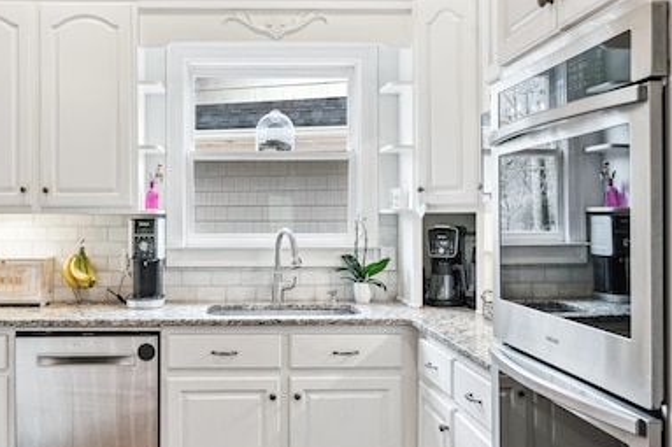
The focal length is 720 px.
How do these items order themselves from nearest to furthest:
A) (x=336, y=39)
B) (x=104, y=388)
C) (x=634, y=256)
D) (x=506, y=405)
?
(x=634, y=256) < (x=506, y=405) < (x=104, y=388) < (x=336, y=39)

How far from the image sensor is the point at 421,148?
318cm

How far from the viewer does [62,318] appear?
2782 millimetres

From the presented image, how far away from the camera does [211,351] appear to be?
2844 millimetres

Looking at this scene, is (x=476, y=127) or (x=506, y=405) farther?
(x=476, y=127)

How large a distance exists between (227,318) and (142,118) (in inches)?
43.0

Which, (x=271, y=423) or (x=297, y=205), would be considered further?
(x=297, y=205)

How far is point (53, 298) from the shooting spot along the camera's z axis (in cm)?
332

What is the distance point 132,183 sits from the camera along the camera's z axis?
3092 millimetres

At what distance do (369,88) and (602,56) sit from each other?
2194 mm

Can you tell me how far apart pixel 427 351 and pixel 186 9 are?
5.98 ft

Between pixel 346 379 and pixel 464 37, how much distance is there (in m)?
1.52

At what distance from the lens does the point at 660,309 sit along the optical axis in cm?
127

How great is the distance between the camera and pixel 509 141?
6.15 feet

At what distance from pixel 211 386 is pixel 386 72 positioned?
1.75m

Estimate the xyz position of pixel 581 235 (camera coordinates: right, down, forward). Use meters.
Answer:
(0.48, 0.03, 1.48)

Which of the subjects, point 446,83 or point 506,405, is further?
point 446,83

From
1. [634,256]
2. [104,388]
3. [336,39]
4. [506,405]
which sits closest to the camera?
[634,256]

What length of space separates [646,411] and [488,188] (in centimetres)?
176

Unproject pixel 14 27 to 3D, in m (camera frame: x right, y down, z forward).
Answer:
(-1.40, -0.86, 3.05)

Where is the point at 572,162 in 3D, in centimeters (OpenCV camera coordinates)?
(47, -12, 153)

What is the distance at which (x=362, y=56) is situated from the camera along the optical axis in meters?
3.58

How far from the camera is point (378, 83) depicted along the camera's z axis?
358cm
